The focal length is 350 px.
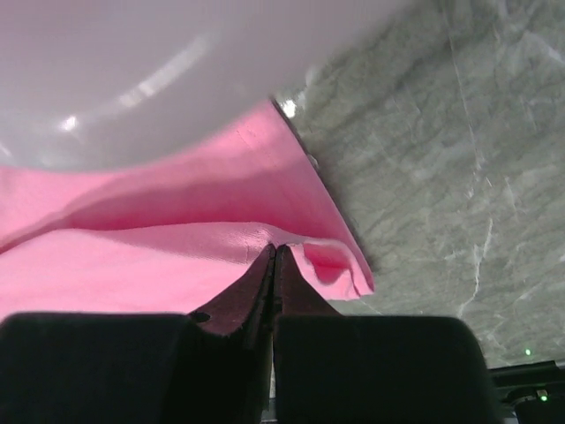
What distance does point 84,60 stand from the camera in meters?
0.137

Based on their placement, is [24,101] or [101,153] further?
[101,153]

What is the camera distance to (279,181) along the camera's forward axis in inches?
7.08

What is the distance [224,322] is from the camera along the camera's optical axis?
71 mm

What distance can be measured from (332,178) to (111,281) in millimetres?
182

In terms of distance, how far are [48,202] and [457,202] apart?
23.1cm

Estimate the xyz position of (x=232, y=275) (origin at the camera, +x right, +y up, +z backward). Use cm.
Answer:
(-3.6, -4.1, -22.0)

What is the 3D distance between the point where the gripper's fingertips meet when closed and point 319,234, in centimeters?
5.8

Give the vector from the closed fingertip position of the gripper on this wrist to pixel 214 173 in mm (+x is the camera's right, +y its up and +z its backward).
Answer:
(-34, 37, -31)

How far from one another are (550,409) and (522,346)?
0.065 metres

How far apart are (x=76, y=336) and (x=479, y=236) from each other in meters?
0.203

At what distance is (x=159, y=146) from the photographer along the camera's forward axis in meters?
0.168

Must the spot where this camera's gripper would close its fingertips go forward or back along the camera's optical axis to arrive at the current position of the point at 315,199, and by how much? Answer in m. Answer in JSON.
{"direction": "forward", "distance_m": 0.036}

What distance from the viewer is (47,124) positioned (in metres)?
0.157

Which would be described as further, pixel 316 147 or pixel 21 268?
pixel 21 268

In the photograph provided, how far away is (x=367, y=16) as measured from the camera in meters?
0.121

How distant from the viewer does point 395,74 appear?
13.4cm

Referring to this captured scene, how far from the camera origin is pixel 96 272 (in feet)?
0.799

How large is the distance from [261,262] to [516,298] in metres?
0.198

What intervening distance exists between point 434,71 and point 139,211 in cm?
17.0

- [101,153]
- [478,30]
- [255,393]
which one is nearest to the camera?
[255,393]

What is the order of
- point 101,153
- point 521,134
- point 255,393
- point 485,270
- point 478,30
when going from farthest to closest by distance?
point 485,270 → point 101,153 → point 521,134 → point 478,30 → point 255,393

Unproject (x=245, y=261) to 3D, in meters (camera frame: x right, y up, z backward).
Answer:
(-0.026, -0.030, -0.204)

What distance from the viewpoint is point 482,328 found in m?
0.263

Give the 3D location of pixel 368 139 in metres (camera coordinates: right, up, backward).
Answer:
(0.036, 0.032, -0.156)

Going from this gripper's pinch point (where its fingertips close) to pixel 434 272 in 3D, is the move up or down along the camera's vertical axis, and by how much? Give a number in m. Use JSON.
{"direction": "down", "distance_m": 0.021}

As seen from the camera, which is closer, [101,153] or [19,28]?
[19,28]
